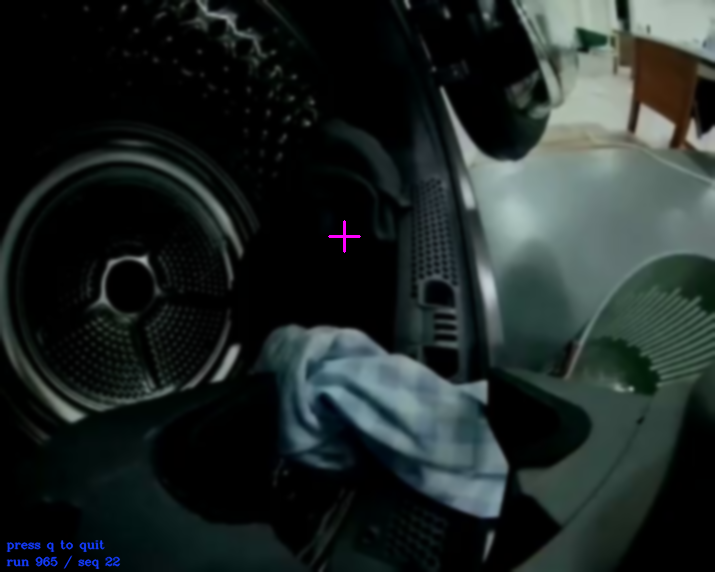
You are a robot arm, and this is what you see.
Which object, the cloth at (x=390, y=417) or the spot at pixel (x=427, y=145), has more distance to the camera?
the spot at pixel (x=427, y=145)
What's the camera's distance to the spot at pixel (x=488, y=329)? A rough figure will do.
about 14 cm
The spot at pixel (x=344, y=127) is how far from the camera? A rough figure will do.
about 14 cm
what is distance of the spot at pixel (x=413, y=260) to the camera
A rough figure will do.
about 17 cm
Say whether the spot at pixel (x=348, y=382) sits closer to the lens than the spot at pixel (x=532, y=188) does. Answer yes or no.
yes
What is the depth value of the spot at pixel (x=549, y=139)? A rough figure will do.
about 59 cm
